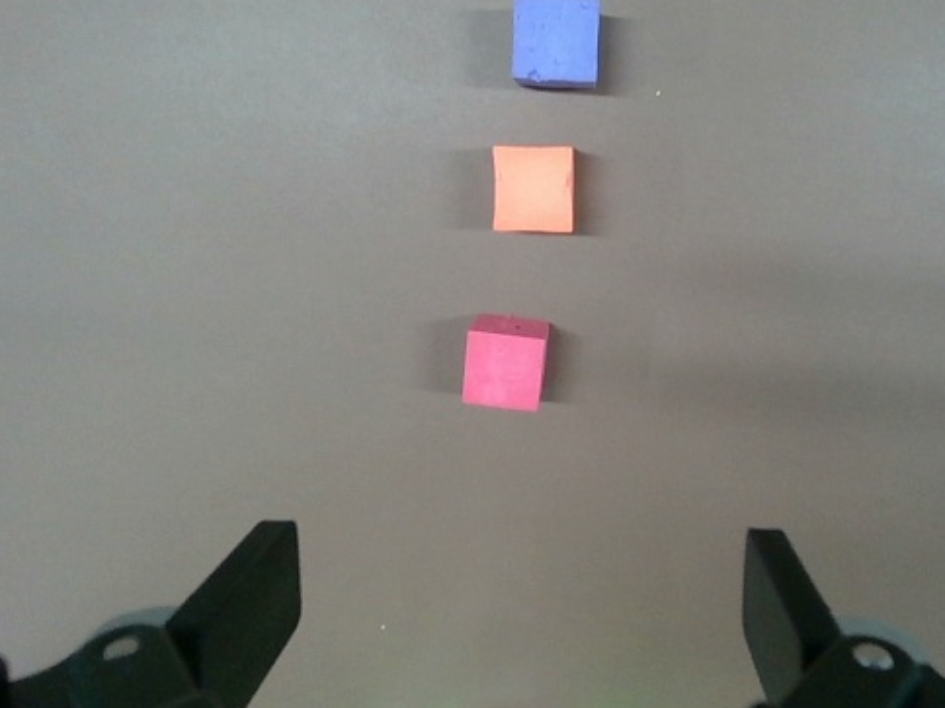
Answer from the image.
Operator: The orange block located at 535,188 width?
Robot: About 0.059 m across.
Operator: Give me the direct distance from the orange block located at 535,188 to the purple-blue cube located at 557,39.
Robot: I'd say 0.107 m.
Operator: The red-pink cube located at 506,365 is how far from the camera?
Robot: Depth: 0.587 m.
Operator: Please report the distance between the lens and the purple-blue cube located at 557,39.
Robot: 0.540 m or so.
